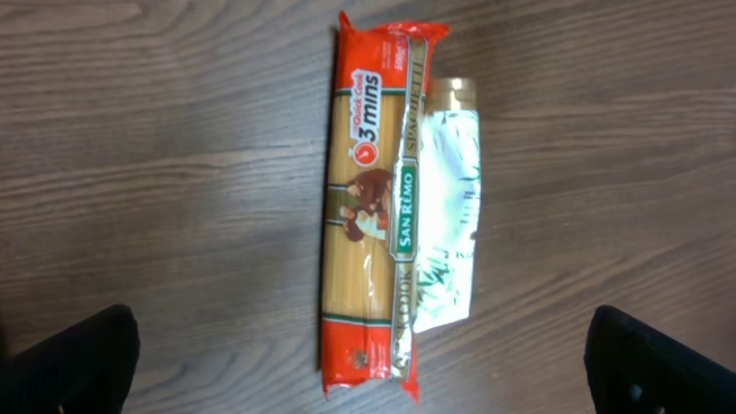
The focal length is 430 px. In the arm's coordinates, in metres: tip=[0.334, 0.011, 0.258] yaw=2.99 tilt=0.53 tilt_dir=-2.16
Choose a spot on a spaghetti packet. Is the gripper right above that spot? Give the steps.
Spaghetti packet: pixel (386, 52)
Where the gripper would land: (273, 225)
Gap right in the picture ≈ 0.082 m
Gap up in the picture ≈ 0.138 m
Picture right, in the arm's axes = (cos(yaw), sin(yaw)) = (cos(2.99), sin(2.99)) = (-0.989, 0.151)
Picture up, in the arm's axes = (-sin(yaw), cos(yaw)) = (-0.151, -0.989)
Move = gap right × picture right + gap up × picture up = 0.082 × (-0.989, 0.151) + 0.138 × (-0.151, -0.989) = (-0.102, -0.124) m
New position = tip + move = (0.334, 0.011) + (-0.102, -0.124) = (0.232, -0.113) m
Length of the move = √((-0.102)² + (-0.124)²) = 0.161 m
Lined up (within 0.02 m)? 0.161 ≥ 0.02, so no
